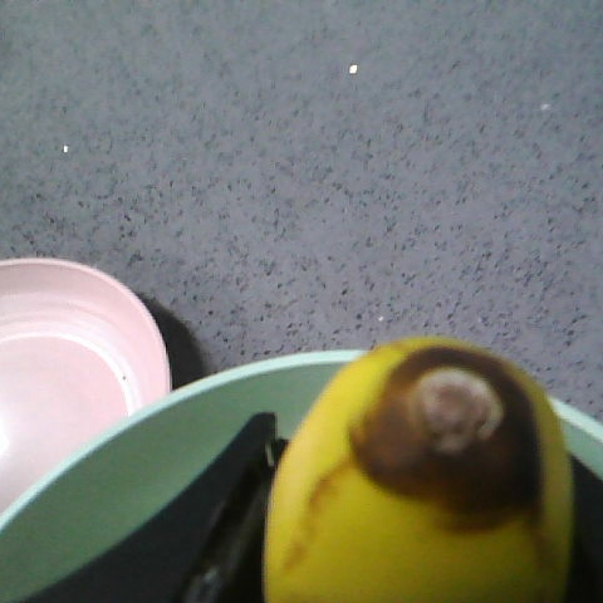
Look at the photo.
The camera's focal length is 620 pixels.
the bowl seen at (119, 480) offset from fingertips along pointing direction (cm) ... 4
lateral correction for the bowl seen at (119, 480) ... left
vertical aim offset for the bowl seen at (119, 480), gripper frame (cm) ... down: 4
